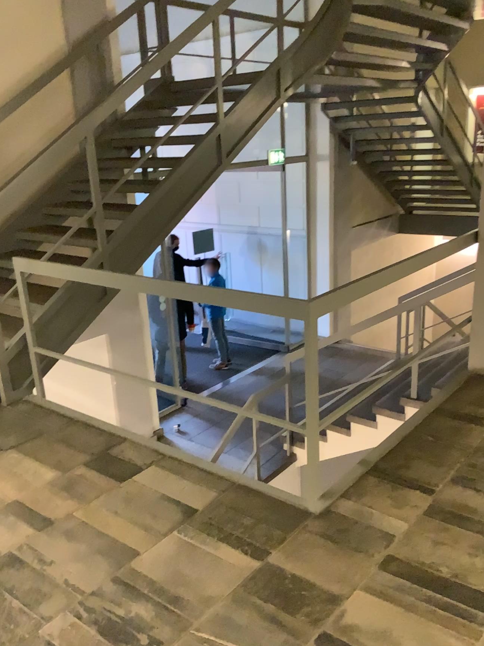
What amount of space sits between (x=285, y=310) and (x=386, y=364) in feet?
2.78

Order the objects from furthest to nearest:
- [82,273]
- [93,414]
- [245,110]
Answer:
[245,110] → [93,414] → [82,273]

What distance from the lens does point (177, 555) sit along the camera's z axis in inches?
89.3

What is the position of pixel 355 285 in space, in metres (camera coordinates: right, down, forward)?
(0.50, -0.17, 2.63)

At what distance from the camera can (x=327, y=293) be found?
248 centimetres

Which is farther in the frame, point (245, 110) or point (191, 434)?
point (245, 110)

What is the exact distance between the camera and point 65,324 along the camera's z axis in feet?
13.0

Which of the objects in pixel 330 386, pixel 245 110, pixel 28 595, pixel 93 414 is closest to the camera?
pixel 28 595

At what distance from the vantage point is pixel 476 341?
3748 mm

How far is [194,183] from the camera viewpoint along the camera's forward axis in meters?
4.71

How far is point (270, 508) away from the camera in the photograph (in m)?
2.54

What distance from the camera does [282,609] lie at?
1978mm

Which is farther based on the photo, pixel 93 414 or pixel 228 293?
pixel 93 414

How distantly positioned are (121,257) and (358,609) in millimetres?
2824

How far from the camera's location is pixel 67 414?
11.4 ft

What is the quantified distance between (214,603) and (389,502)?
893mm

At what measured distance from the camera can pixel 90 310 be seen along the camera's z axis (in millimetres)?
4105

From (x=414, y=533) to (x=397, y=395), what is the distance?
942mm

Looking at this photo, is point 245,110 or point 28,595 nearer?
point 28,595

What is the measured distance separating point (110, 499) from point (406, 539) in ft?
4.15

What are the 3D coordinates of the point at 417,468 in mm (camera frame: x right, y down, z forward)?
(814, 675, 2765)

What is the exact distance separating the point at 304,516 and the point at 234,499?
33 cm

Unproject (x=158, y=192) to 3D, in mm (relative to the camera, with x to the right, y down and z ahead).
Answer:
(-618, -964, 4435)
